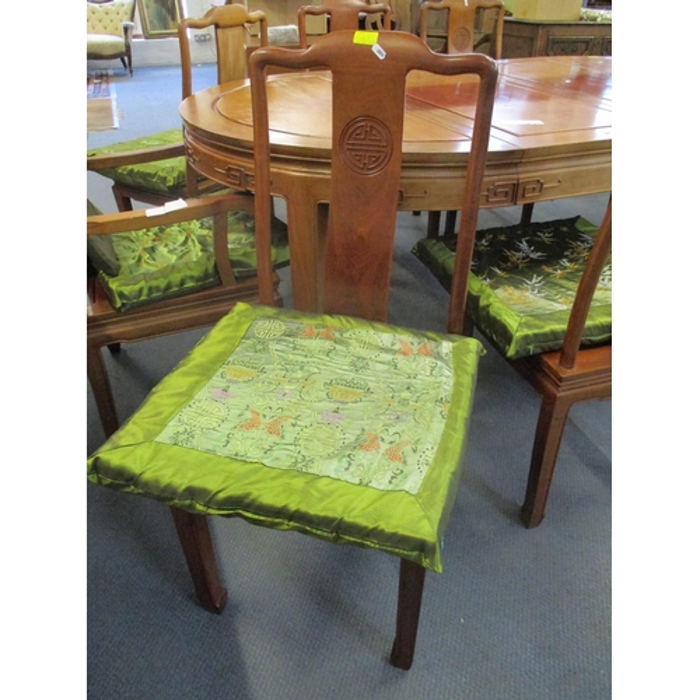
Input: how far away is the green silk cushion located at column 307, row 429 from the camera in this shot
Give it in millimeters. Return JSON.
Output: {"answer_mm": 988}
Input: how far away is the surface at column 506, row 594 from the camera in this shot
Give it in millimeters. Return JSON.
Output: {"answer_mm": 1209}
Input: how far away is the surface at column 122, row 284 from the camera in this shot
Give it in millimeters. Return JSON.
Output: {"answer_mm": 1292}
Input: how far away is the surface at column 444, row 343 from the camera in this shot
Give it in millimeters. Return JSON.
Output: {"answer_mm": 1142}
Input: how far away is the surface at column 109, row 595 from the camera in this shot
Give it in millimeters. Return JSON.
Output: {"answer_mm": 1207}
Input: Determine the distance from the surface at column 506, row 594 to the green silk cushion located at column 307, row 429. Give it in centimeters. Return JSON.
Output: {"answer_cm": 48.0}
